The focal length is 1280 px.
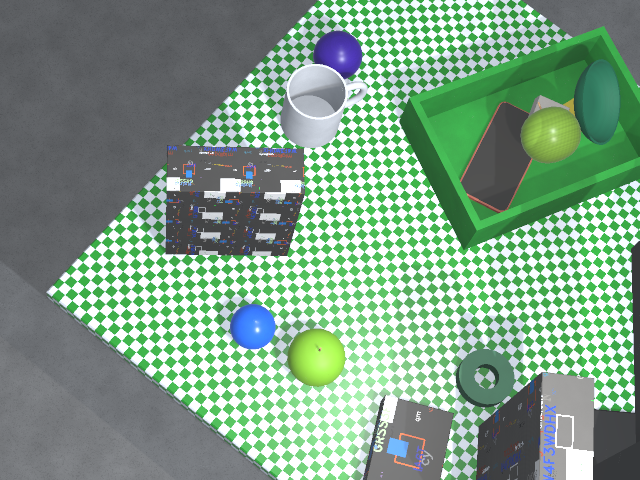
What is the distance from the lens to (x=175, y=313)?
1611 millimetres

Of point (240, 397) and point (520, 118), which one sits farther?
point (520, 118)

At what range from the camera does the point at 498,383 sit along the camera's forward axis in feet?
5.28

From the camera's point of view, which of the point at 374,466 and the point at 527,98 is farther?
the point at 527,98

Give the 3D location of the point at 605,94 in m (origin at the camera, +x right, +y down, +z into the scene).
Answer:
(0.385, -0.196, 1.719)

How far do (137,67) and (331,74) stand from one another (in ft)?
2.85

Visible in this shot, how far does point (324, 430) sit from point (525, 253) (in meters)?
0.36

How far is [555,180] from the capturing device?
1734 mm

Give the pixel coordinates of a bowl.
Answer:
[597,102]

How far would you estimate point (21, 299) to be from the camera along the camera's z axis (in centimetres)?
226.2

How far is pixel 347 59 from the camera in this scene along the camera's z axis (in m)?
1.70

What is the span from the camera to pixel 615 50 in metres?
1.73

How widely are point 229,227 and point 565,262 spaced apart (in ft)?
1.52

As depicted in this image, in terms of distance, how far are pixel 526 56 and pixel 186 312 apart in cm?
56.8

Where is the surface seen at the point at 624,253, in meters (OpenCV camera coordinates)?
(0.409, 0.018, 1.712)

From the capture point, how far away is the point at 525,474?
135.4 centimetres

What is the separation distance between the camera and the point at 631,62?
2.58 metres

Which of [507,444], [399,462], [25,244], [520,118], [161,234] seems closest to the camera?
[507,444]
